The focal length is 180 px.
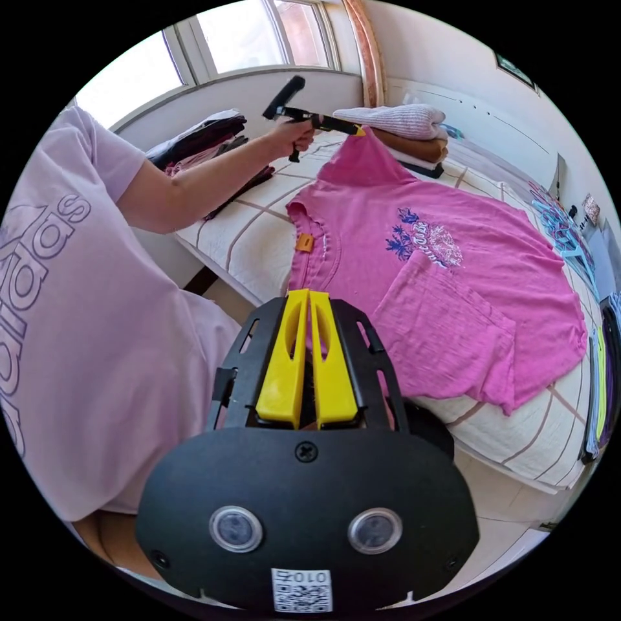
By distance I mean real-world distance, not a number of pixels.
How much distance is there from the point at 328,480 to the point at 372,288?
0.819 ft

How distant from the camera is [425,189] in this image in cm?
31.2

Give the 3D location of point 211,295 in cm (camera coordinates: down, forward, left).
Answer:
(-14.9, 111.8, 64.8)

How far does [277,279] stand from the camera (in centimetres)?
31.5

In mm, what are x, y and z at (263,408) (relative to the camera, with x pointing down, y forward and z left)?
(34, 62, 17)

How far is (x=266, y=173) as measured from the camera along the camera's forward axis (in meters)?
0.48

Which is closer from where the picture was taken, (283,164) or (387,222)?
(387,222)

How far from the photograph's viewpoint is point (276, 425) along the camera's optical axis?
0.06 m

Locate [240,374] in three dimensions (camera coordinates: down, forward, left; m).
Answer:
(0.024, 0.071, 0.028)

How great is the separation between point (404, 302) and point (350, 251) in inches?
4.78

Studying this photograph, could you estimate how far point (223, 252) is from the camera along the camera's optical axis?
394 mm

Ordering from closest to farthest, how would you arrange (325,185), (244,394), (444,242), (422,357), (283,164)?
(244,394)
(422,357)
(444,242)
(325,185)
(283,164)

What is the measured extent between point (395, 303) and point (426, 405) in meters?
0.15

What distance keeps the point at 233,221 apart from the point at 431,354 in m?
0.51

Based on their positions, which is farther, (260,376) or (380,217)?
(380,217)

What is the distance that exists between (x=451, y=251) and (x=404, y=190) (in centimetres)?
19.2

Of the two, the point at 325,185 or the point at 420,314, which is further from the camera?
the point at 325,185

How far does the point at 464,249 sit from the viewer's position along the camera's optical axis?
247mm

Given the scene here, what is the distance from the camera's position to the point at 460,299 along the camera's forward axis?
0.21 metres

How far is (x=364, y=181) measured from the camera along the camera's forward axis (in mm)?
349

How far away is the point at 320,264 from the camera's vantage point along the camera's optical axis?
289 mm

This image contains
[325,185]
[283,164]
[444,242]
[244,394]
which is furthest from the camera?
[283,164]

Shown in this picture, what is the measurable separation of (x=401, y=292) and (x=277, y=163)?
27.58 inches
